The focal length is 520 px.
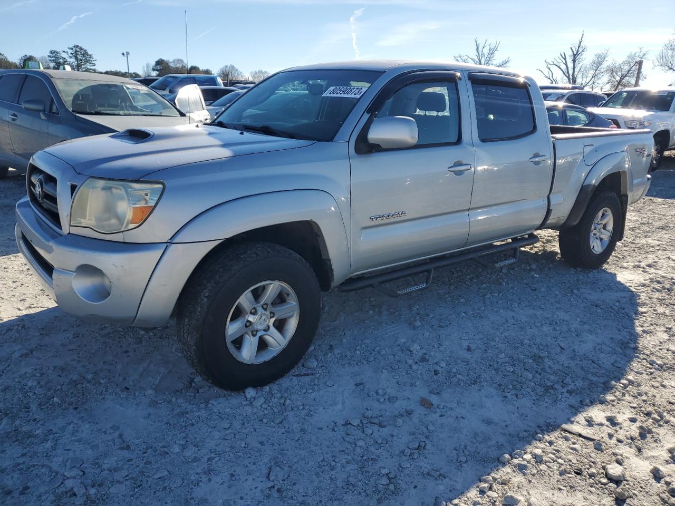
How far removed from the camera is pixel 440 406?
2.99 metres

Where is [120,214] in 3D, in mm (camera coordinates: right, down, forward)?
(-1075, -192, 2598)

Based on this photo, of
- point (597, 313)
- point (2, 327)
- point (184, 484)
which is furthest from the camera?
point (597, 313)

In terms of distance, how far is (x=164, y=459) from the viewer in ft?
8.18

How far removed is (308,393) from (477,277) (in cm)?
244

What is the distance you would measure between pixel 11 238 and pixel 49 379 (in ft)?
10.2

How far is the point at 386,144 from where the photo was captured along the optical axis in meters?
3.15

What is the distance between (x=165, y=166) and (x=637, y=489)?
275 cm

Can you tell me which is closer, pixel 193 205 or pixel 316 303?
pixel 193 205

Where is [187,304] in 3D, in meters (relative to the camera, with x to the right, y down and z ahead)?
(-0.79, 0.27, 2.76)

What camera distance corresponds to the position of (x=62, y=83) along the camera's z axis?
6766 millimetres

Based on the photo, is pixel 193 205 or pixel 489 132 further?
pixel 489 132

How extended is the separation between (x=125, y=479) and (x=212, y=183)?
144cm

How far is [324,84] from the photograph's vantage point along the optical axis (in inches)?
146

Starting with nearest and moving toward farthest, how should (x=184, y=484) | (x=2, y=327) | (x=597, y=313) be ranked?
(x=184, y=484)
(x=2, y=327)
(x=597, y=313)

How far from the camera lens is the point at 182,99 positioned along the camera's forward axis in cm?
491

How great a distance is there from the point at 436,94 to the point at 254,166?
1.64m

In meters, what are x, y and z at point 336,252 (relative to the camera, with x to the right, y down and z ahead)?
(0.00, 0.00, 3.21)

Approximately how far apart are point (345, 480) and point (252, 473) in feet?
1.41

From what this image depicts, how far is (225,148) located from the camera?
2.96 meters

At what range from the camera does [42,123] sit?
6543mm

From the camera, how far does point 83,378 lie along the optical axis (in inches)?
121

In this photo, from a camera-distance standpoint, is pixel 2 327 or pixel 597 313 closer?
pixel 2 327
